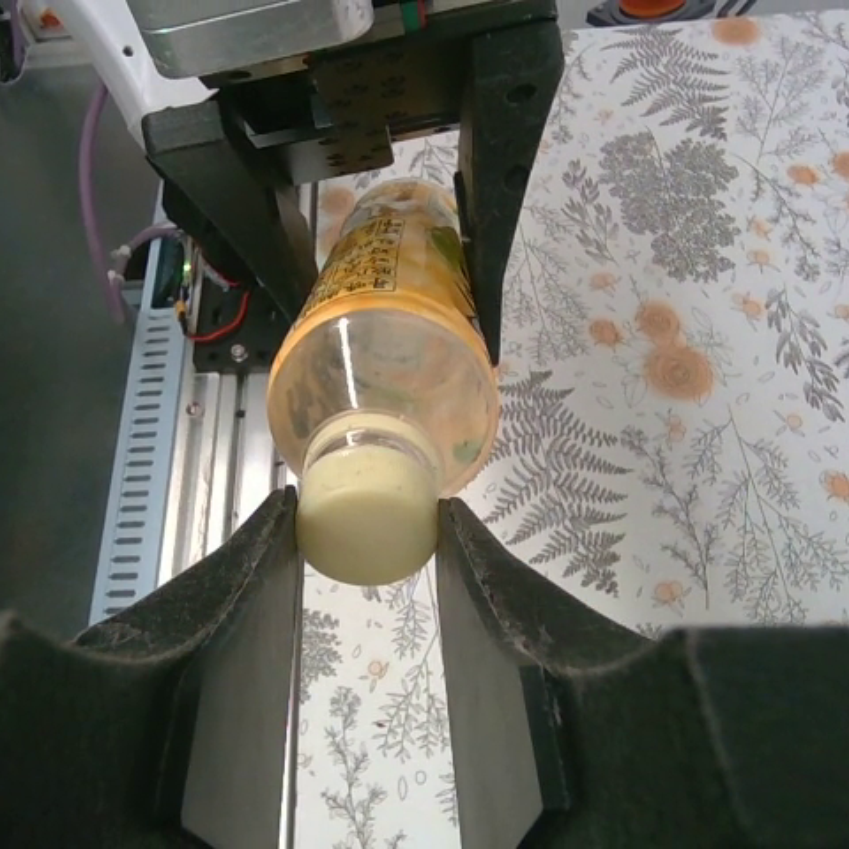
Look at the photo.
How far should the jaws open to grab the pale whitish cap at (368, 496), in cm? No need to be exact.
3
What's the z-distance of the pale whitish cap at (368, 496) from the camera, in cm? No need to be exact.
13
